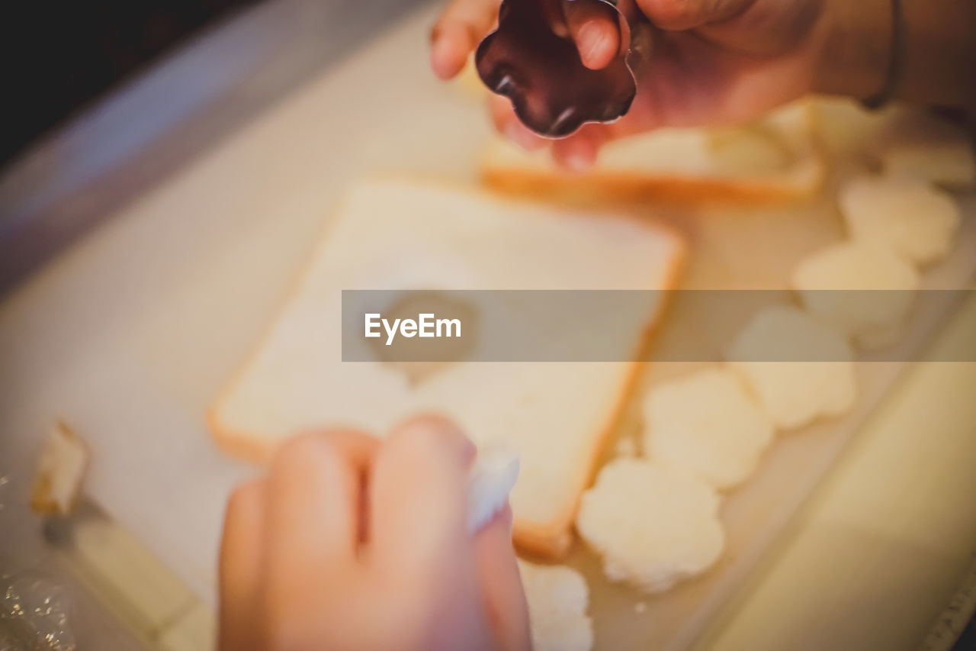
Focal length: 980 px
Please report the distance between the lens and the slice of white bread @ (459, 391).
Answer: 26.5 cm
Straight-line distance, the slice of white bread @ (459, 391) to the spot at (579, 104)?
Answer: 8.3 cm
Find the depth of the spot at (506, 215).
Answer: 30.0 cm
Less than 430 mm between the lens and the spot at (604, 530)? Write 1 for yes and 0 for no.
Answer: 1
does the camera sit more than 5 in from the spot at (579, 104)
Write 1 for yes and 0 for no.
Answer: 1
